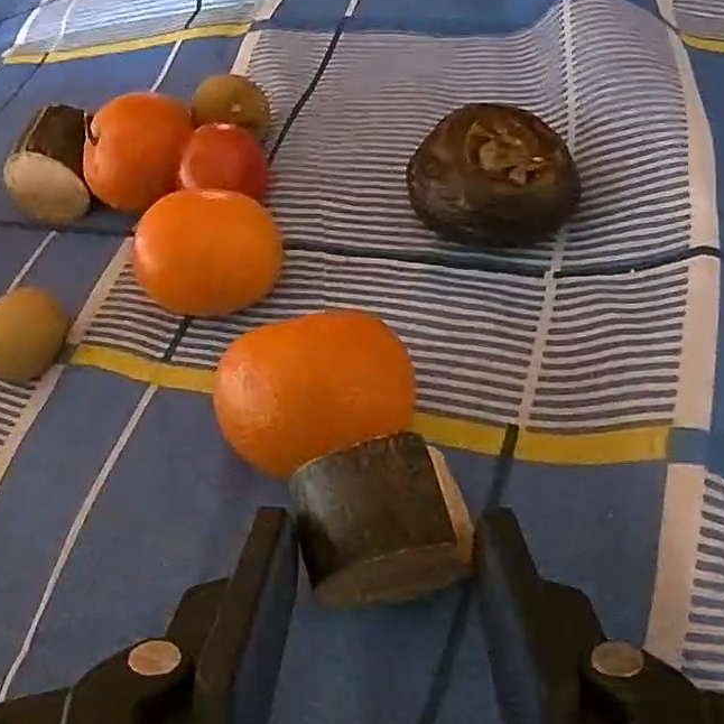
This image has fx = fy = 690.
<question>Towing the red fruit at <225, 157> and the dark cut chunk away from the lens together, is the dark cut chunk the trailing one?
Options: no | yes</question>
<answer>yes</answer>
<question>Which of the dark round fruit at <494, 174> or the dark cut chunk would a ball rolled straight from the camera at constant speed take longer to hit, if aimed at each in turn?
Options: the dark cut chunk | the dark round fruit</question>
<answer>the dark round fruit</answer>
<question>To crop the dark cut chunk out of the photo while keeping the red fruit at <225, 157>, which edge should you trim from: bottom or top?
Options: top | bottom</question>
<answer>bottom</answer>
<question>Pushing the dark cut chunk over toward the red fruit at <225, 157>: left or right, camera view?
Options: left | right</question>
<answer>left</answer>
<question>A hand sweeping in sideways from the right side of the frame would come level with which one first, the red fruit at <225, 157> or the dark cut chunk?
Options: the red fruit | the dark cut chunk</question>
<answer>the dark cut chunk</answer>
